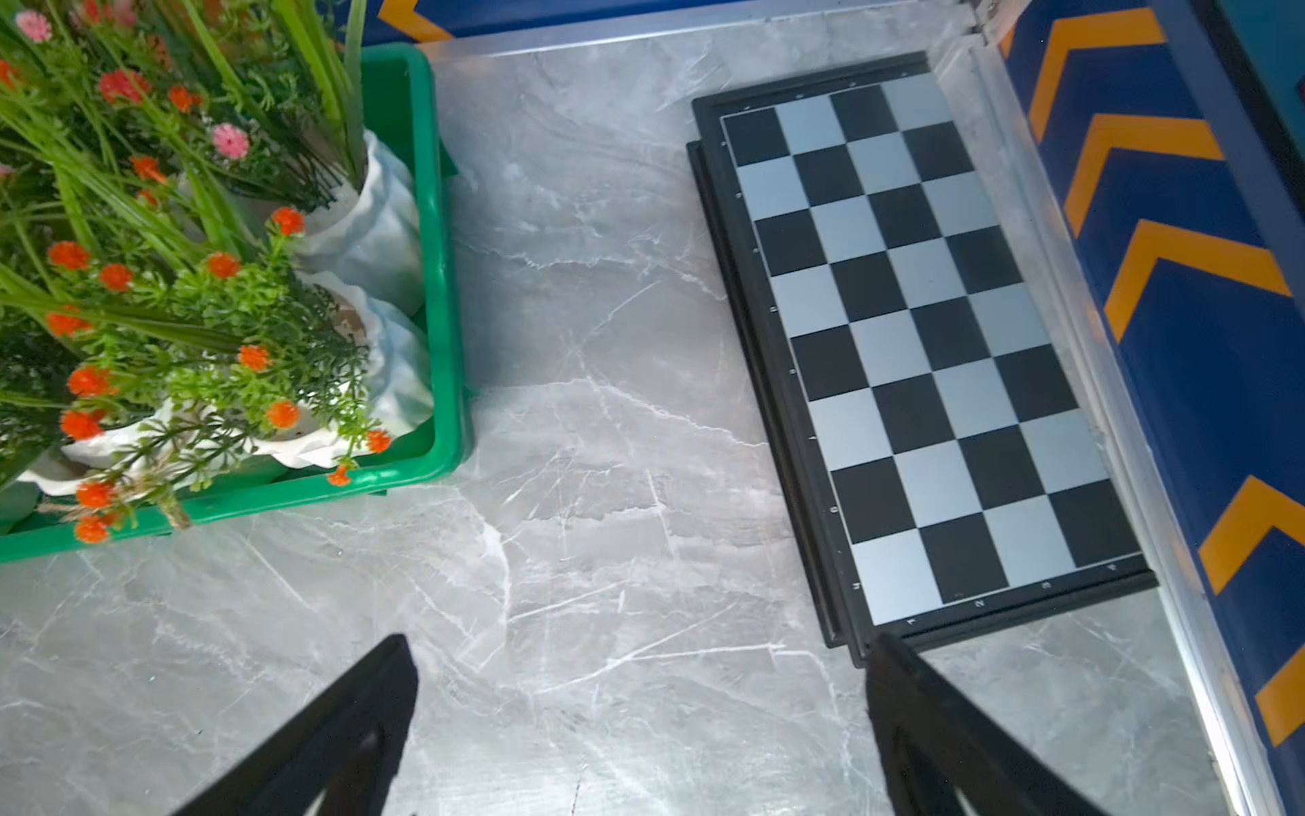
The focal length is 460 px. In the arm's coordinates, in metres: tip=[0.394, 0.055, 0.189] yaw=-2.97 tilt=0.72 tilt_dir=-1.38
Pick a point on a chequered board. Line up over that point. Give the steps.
Chequered board: pixel (962, 466)
Going straight down, the gripper lands at: (646, 577)
Offset right in the image: about 0.166 m
Offset up in the image: about 0.056 m
Image right, in the arm's axes = (cos(yaw), sin(yaw)) = (cos(-2.97), sin(-2.97)) = (-0.985, -0.171)
Image up, in the arm's axes = (-sin(yaw), cos(yaw)) = (0.171, -0.985)
Move = offset right * image right + offset up * image up = 0.166 * (-0.985, -0.171) + 0.056 * (0.171, -0.985) = (-0.154, -0.084) m
Goal = tip + move = (0.394, 0.055) + (-0.154, -0.084) = (0.240, -0.029) m
Distance to move = sqrt((-0.154)^2 + (-0.084)^2) = 0.175 m
Already lined up (within 0.02 m)? 0.175 >= 0.02, so no
